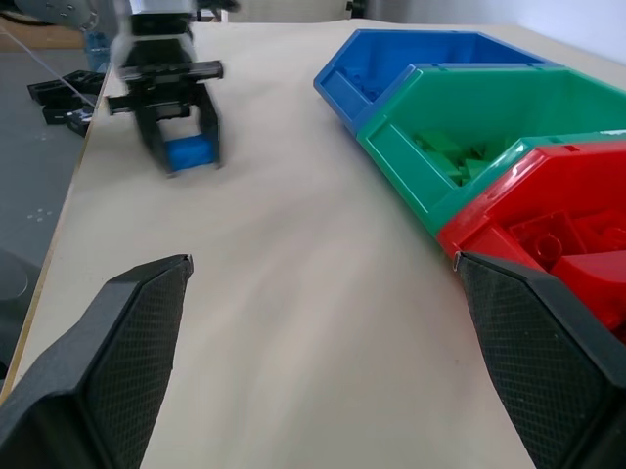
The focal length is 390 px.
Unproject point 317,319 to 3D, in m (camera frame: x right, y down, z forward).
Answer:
(0.004, 0.042, 0.188)

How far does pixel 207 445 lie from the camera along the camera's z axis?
14.0 centimetres

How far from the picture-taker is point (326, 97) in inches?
13.50

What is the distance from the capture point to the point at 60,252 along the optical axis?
0.212m

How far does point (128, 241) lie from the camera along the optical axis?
22.3 centimetres

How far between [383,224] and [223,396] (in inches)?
5.66

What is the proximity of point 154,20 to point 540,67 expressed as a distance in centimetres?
29.9

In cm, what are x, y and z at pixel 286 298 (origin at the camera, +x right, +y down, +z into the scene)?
(-1.1, 3.4, 19.7)

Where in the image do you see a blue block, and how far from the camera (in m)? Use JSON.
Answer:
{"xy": [191, 152], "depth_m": 0.279}

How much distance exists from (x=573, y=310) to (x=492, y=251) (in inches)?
4.84

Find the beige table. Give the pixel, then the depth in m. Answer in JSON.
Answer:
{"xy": [292, 321], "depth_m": 0.186}

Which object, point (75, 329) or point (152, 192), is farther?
point (152, 192)

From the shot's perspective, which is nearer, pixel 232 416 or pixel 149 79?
pixel 232 416

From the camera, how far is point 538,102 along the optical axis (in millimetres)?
309

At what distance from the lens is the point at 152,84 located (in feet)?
0.935

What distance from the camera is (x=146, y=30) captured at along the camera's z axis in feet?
0.952

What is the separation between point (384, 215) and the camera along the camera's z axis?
25.5 cm

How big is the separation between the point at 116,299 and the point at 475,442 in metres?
0.141

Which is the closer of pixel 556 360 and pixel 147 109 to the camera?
pixel 556 360

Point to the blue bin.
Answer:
[430, 59]
